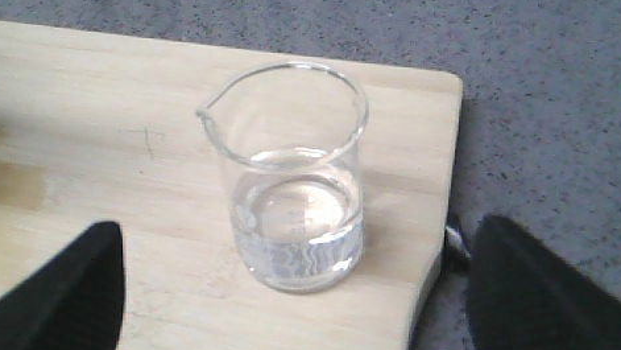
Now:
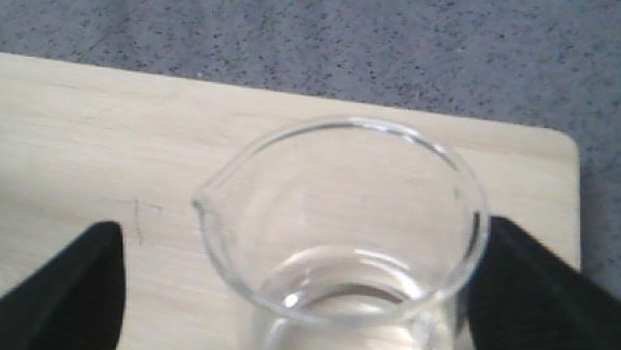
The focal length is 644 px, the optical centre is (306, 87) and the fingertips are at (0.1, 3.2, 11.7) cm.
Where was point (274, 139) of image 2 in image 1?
[245, 75]
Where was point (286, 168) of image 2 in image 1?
[254, 95]
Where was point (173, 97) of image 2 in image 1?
[166, 55]
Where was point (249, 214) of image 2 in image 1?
[232, 123]
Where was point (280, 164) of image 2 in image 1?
[250, 92]
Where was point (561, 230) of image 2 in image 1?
[443, 139]
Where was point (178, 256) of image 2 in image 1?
[180, 165]
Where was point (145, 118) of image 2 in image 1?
[146, 72]
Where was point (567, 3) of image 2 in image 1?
out of view
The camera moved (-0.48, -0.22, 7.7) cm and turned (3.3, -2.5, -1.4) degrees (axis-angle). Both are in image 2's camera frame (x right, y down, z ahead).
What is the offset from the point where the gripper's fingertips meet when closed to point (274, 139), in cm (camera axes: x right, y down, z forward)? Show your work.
Same point in image 1: (245, 75)
Lens distortion: small
Without the rotation = (245, 75) rotated by (-3.3, 2.5, 1.4) degrees = (273, 111)
Disparity in y = 111 − 139 = -28 px
Pixels from centre = 111 − 87 = 24 px
Depth = (focal length × move down − pixels from centre × move ahead) / disparity = (644 × (-0.22) − 24 × 7.7) / (-28) = (-141.68 − 184.8) / (-28) = -326.48 / (-28) = 11.7 cm
Right of the camera = (x − centre x) × depth / focal length = (274 − 306) × 11.7 / 644 = -0.6 cm
Down from the camera = (y − centre y) × depth / focal length = (139 − 87) × 11.7 / 644 = 0.9 cm
Offset = (right, down, depth) − fingertips = (-0.6, 0.9, 11.7) − (0.1, 3.2, 11.7) = (-0.7, -2.3, 0.0) cm
Between the fingers? no
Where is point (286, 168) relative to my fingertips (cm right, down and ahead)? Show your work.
Same point in image 1: (254, 95)
Lens distortion: small
Without the rotation = (254, 95) rotated by (-3.3, 2.5, 1.4) degrees = (281, 131)
Disparity in y = 131 − 168 = -37 px
Pixels from centre = 131 − 87 = 44 px
Depth = (focal length × move down − pixels from centre × move ahead) / disparity = (644 × (-0.22) − 44 × 7.7) / (-37) = (-141.68 − 338.8) / (-37) = -480.48 / (-37) = 13.0 cm
Right of the camera = (x − centre x) × depth / focal length = (286 − 306) × 13.0 / 644 = -0.4 cm
Down from the camera = (y − centre y) × depth / focal length = (168 − 87) × 13.0 / 644 = 1.6 cm
Offset = (right, down, depth) − fingertips = (-0.4, 1.6, 13.0) − (0.1, 3.2, 11.7) = (-0.5, -1.6, 1.3) cm
Between the fingers? no
